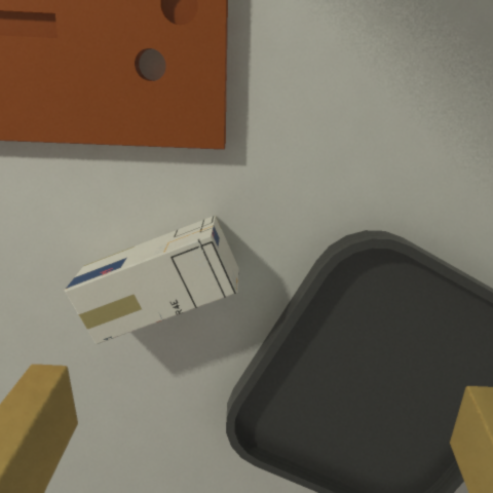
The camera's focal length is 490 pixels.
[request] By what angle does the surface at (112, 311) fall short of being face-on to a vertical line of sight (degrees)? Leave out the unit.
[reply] 0
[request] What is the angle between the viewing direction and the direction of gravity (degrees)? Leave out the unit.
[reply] 20
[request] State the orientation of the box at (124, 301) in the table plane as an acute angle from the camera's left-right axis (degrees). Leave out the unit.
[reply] 22
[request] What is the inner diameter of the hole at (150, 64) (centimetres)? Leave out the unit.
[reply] 1.4
